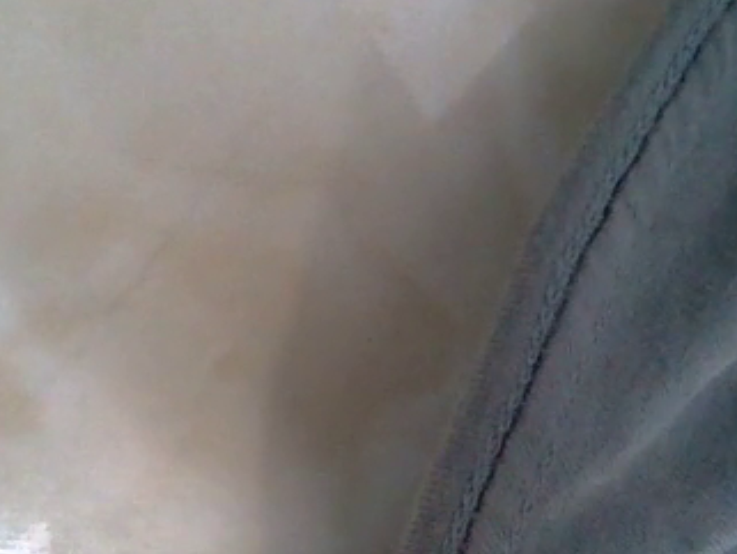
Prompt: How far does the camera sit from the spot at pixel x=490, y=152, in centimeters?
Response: roughly 11.2 cm

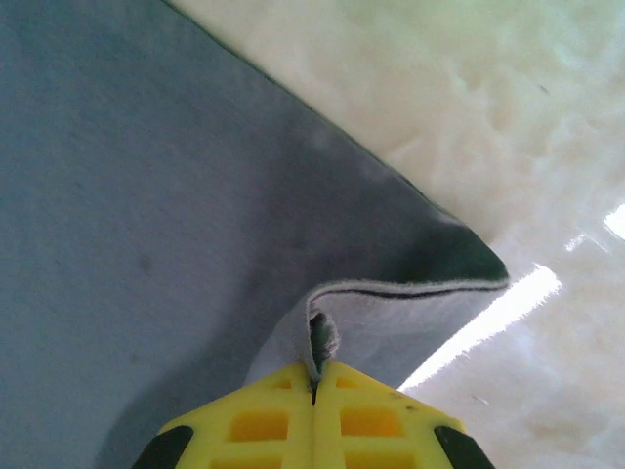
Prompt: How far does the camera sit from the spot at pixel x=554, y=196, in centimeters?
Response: roughly 14.1 cm

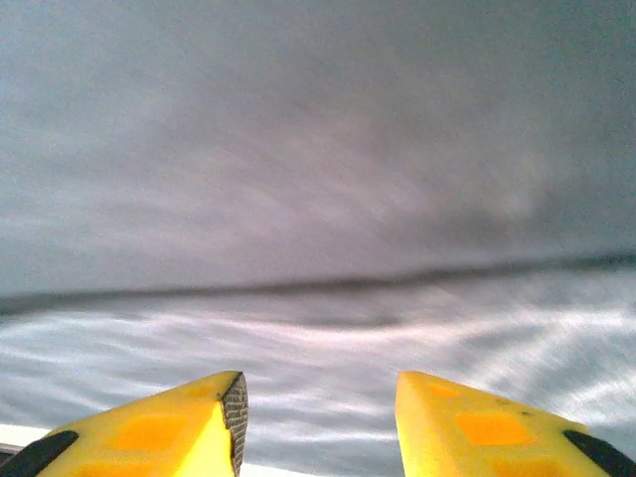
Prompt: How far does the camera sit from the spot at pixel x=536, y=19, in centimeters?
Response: roughly 8.2 cm

